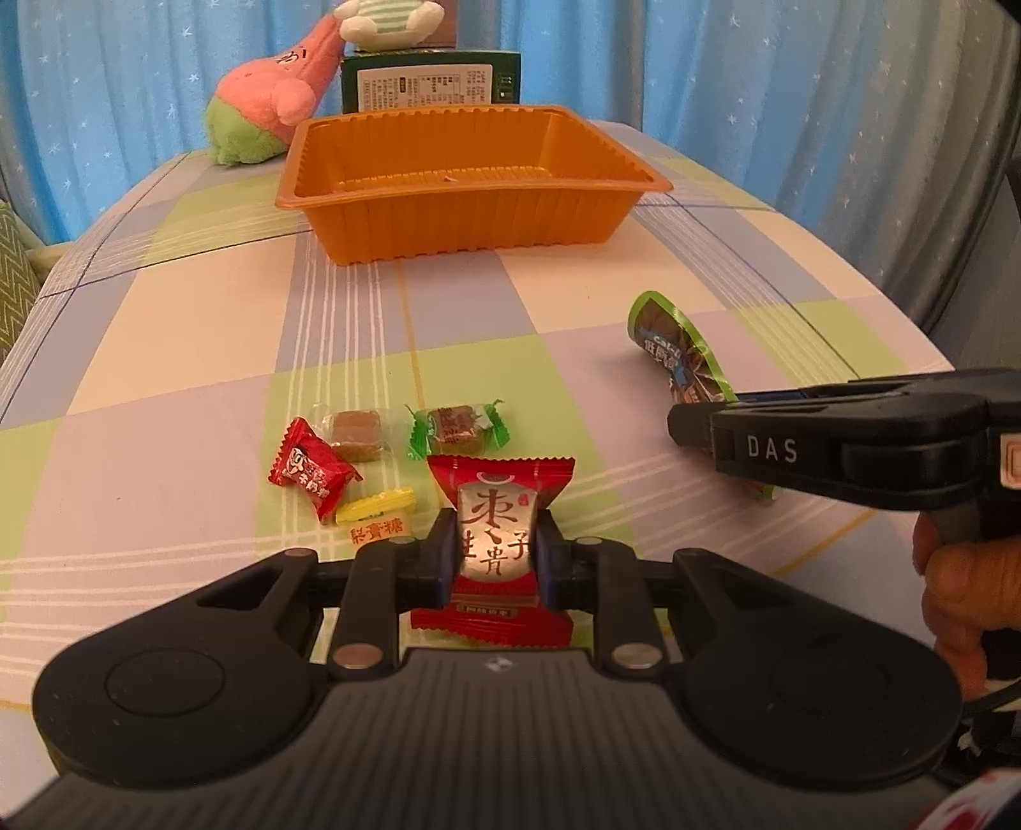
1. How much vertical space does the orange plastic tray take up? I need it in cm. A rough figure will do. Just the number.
6
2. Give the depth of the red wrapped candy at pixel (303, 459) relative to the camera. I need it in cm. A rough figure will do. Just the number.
17
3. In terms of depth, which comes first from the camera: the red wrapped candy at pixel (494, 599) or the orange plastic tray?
red wrapped candy
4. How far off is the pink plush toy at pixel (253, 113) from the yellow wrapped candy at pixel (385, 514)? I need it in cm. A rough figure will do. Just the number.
52
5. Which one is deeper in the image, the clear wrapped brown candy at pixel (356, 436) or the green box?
green box
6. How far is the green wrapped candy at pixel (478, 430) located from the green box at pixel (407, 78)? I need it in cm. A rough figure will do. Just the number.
44
